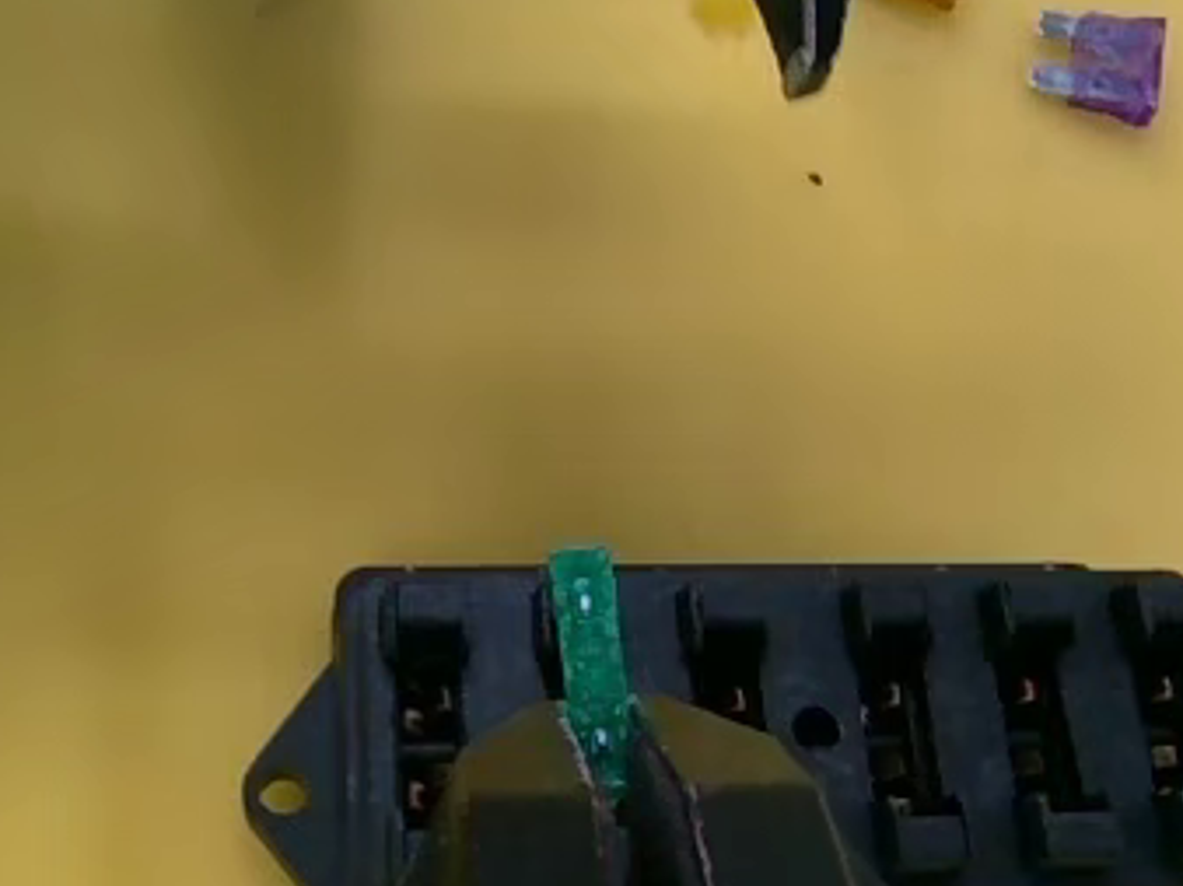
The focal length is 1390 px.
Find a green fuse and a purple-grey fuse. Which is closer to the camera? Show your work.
Green fuse: pixel (586, 590), depth ≈ 11.3 cm
Purple-grey fuse: pixel (1114, 75), depth ≈ 20.0 cm
Compare the depths: 11.3 < 20.0
Answer: green fuse
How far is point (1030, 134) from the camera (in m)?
0.197
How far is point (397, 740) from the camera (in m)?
0.143
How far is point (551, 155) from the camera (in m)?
0.185
